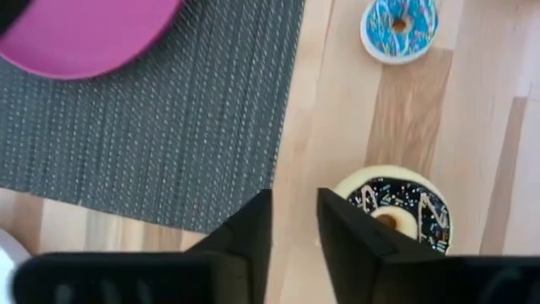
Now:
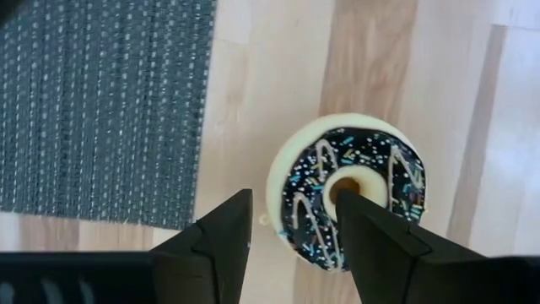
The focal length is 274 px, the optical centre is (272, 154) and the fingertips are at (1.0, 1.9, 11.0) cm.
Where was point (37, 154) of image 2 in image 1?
[160, 181]
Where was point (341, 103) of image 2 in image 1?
[383, 155]
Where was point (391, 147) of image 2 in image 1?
[421, 194]
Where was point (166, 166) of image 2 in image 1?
[247, 196]
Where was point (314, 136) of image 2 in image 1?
[360, 182]
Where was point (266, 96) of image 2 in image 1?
[324, 148]
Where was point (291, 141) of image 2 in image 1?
[342, 184]
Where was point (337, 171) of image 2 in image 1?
[376, 209]
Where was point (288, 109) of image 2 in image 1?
[340, 158]
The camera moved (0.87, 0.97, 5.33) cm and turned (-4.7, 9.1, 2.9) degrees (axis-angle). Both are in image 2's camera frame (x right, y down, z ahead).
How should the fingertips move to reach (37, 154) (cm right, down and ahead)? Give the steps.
Same point in image 1: (160, 181)
Lens distortion: small
With the camera's turn undone = (160, 181) rotated by (4.7, -9.1, -2.9) degrees = (107, 167)
Parallax in x = 107 − 37 = 70 px
Pixels from centre = 107 − 272 = -165 px
Depth = (focal length × move right − pixels from centre × move ahead) / parallax = (274 × 0.87 − (-165) × 5.33) / 70 = (238.38 − (-879.45)) / 70 = 1117.83 / 70 = 16.0 cm
Right of the camera ≈ -13.9 cm
Down from the camera ≈ 0.0 cm
Offset = (right, down, depth) − fingertips = (-13.9, 0.0, 16.0) − (1.0, 1.9, 11.0) = (-14.9, -1.9, 5.0) cm
Between the fingers? no
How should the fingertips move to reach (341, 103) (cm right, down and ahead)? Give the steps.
Same point in image 1: (383, 155)
Lens distortion: small
With the camera's turn undone = (383, 155) rotated by (4.7, -9.1, -2.9) degrees = (335, 129)
Parallax in y = 129 − 103 = 26 px
Pixels from centre = 129 − 154 = -25 px
Depth = (focal length × move down − pixels from centre × move ahead) / parallax = (274 × 0.97 − (-25) × 5.33) / 26 = (265.78 − (-133.25)) / 26 = 399.03 / 26 = 15.3 cm
Right of the camera = (x − centre x) × depth / focal length = (341 − 272) × 15.3 / 274 = 3.9 cm
Down from the camera = (y − centre y) × depth / focal length = (103 − 154) × 15.3 / 274 = -2.8 cm
Offset = (right, down, depth) − fingertips = (3.9, -2.8, 15.3) − (1.0, 1.9, 11.0) = (2.9, -4.7, 4.3) cm
Between the fingers? no
